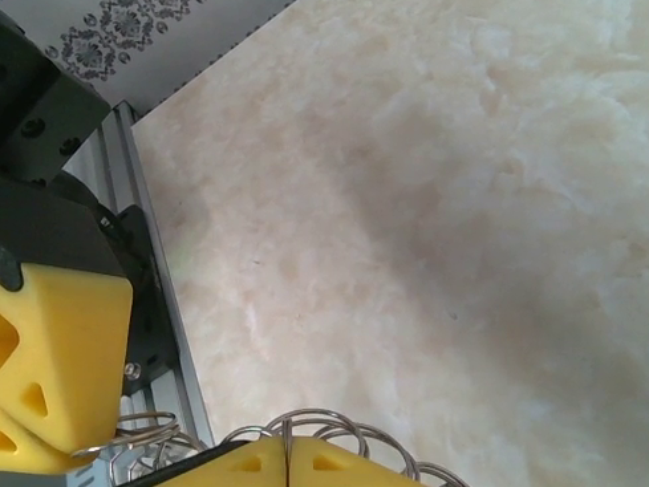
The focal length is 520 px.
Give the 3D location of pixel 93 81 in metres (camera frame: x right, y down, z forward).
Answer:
(-0.282, -0.198, 0.625)

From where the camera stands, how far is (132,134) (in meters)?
0.61

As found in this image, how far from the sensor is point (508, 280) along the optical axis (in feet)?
1.03

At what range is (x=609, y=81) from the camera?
35.7 centimetres

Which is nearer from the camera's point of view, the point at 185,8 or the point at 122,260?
the point at 122,260

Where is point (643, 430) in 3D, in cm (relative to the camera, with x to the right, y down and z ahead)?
(14.7, 8.7, 24.6)

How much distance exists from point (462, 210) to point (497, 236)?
1.27 inches

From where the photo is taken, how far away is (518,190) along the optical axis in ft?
1.12

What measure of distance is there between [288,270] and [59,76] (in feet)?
0.88

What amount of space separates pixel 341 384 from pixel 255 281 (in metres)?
0.11

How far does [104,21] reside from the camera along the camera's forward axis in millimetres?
588

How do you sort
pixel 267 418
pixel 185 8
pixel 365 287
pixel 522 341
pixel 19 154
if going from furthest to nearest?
pixel 185 8, pixel 365 287, pixel 267 418, pixel 522 341, pixel 19 154

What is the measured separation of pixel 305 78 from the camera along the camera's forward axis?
50.9cm

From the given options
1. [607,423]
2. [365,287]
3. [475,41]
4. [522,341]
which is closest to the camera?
[607,423]

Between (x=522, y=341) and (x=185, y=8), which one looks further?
(x=185, y=8)

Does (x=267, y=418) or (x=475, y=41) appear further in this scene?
(x=475, y=41)

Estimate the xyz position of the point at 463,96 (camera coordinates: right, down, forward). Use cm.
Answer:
(10.5, -11.1, 40.8)

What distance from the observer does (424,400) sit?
296mm

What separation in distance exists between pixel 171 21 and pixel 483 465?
1.906ft

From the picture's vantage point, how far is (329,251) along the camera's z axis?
1.256 ft

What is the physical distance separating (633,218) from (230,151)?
337mm

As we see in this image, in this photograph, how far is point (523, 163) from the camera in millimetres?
352

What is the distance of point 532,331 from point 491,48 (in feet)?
0.78
